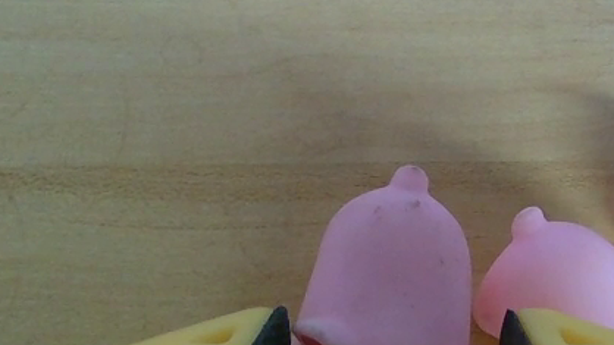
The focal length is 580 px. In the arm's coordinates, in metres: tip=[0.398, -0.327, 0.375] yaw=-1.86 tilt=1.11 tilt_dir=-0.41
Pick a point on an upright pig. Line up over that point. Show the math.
Upright pig: at (387, 282)
Where the gripper would land: (397, 300)
Offset right in the image ≈ -0.002 m
Offset up in the image ≈ 0.001 m
Image right, in the arm's axes = (cos(yaw), sin(yaw)) = (cos(-1.86), sin(-1.86)) = (-0.285, -0.958)
Image up, in the arm's axes = (-sin(yaw), cos(yaw)) = (0.958, -0.285)
Move = offset right × image right + offset up × image up = -0.002 × (-0.285, -0.958) + 0.001 × (0.958, -0.285) = (0.002, 0.002) m
Goal = tip + move = (0.398, -0.327) + (0.002, 0.002) = (0.400, -0.325) m
Distance to move = √(0.002² + 0.002²) = 0.003 m
Lined up before the move (within 0.02 m)? 0.003 < 0.02, so yes
